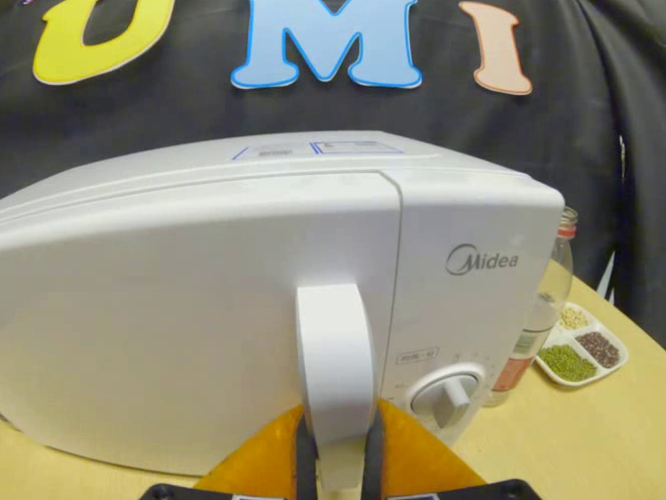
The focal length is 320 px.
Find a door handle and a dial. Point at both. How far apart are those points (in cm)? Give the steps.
Door handle: pixel (335, 360), depth ≈ 8.9 cm
Dial: pixel (447, 396), depth ≈ 14.0 cm
Offset across the image ≈ 6.6 cm
Depth offset = 14.0 - 8.9 = 5.1 cm
Total distance = √(offset across the image² + depth offset²) = √(6.6² + 5.1²) = 8.3 cm
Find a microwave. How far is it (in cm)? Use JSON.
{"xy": [258, 308], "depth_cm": 10.5}
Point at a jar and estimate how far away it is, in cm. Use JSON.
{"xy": [543, 306], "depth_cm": 21.0}
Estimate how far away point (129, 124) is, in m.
0.417
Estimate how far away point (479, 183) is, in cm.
10.4
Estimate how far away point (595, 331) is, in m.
0.351
